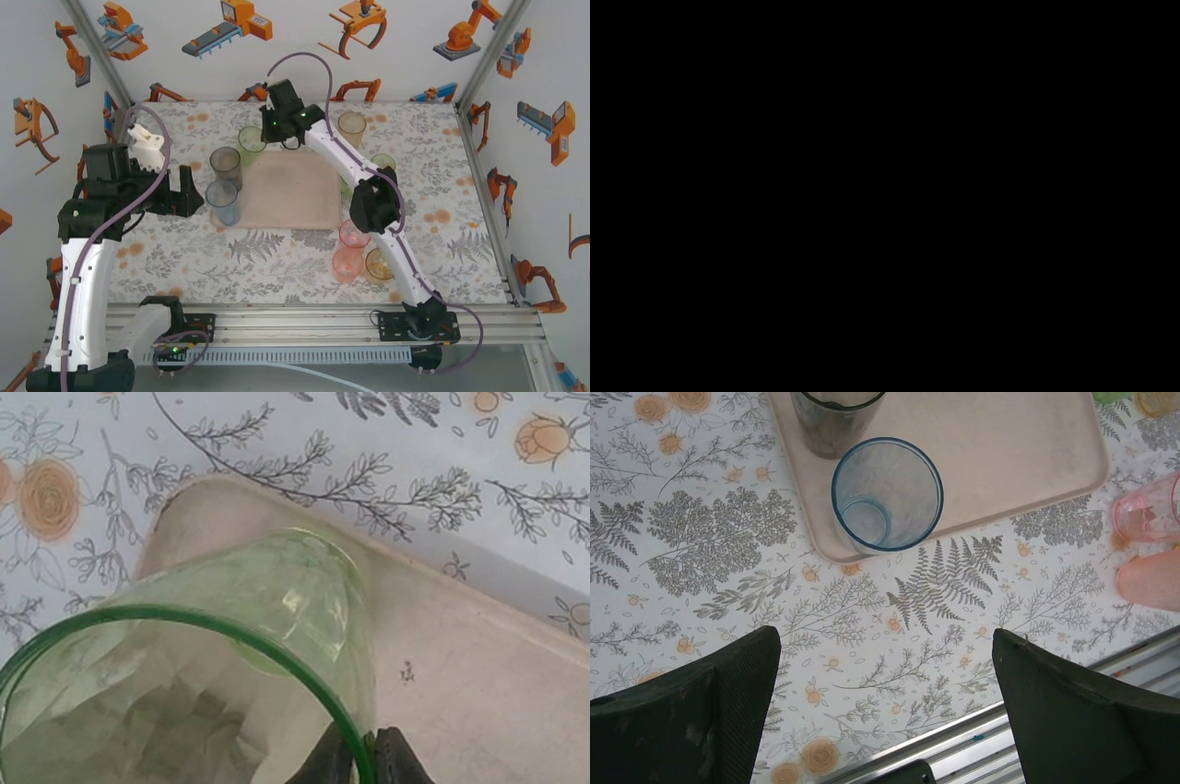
TCP to the tray at pixel (583, 758) along tool axis: 43 millimetres
the tray at pixel (583, 758) left-right offset: 79 millimetres to the right
